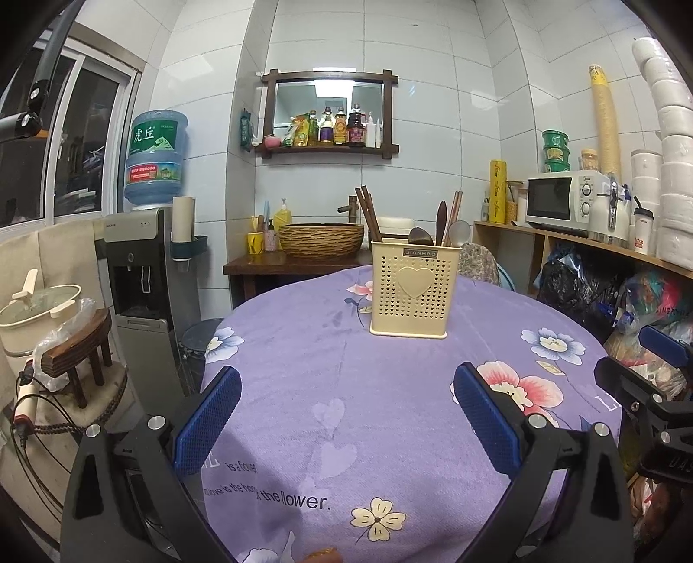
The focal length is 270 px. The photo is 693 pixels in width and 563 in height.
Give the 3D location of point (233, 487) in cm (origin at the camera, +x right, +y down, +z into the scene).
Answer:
(-9.3, 16.1, 15.9)

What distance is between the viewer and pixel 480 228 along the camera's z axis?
1446 millimetres

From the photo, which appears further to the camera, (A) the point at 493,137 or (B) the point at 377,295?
(A) the point at 493,137

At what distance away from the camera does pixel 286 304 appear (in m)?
0.56

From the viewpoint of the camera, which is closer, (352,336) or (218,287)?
(352,336)

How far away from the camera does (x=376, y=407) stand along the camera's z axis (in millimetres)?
270

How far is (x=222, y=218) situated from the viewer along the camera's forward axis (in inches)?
39.71

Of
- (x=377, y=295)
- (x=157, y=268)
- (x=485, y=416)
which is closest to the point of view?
(x=485, y=416)

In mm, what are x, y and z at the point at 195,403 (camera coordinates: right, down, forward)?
(-52, 39, 75)

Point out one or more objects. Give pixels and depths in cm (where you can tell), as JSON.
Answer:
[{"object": "woven basin", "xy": [322, 234], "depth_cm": 101.8}, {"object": "round table", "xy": [390, 433], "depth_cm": 23.2}, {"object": "white microwave", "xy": [563, 199], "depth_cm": 78.8}, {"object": "water dispenser", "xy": [139, 269]}]

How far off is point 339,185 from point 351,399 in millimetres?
1298

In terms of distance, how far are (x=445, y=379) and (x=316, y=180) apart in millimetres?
1302

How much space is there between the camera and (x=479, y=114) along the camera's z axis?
125.4 centimetres

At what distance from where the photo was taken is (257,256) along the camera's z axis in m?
1.18

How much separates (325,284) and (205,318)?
755 mm

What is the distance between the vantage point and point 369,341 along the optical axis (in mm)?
420

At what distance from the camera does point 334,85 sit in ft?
3.93

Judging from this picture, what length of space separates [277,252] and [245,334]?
2.997 ft
